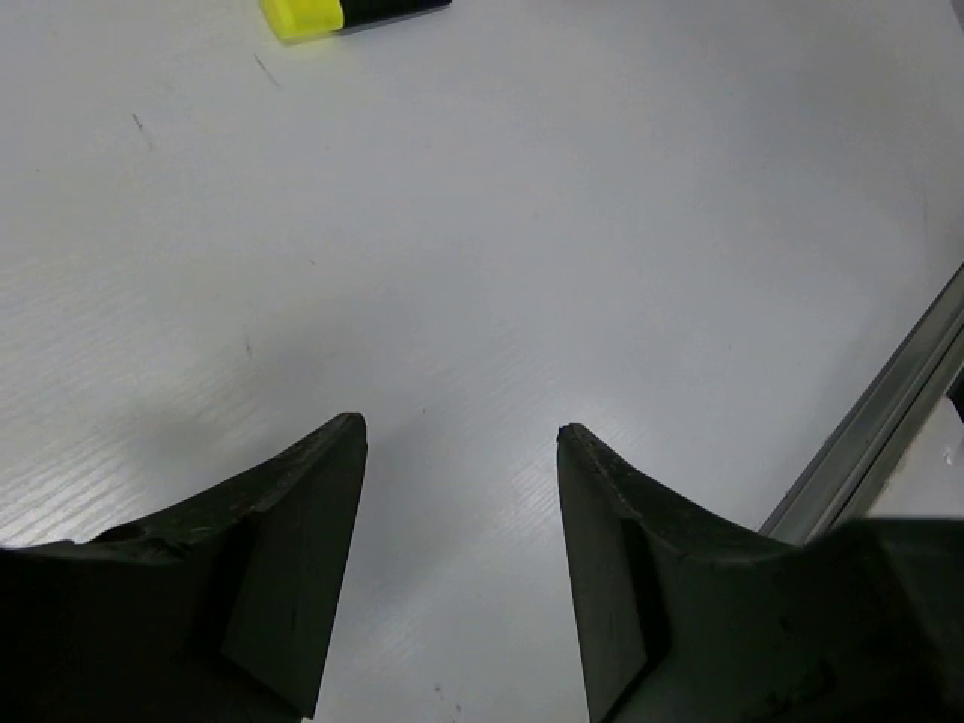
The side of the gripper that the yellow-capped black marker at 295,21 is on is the left.
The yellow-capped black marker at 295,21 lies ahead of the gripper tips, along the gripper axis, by 21.8 centimeters.
